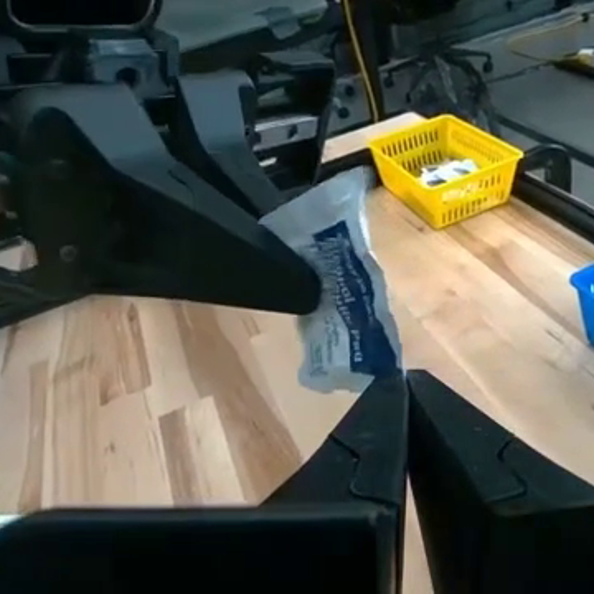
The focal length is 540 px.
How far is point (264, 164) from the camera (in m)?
0.229
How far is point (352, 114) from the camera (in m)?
3.178
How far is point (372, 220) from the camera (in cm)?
59.6
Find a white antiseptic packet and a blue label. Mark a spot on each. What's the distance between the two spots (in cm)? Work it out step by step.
White antiseptic packet: pixel (347, 330), depth ≈ 13.0 cm
Blue label: pixel (344, 274), depth ≈ 12.7 cm
Difference in the image plane ≈ 1.4 cm
Depth difference = 13.0 - 12.7 = 0.3 cm
Total distance = sqrt(difference in the image plane^2 + depth difference^2) = sqrt(1.4^2 + 0.3^2) = 1.4 cm
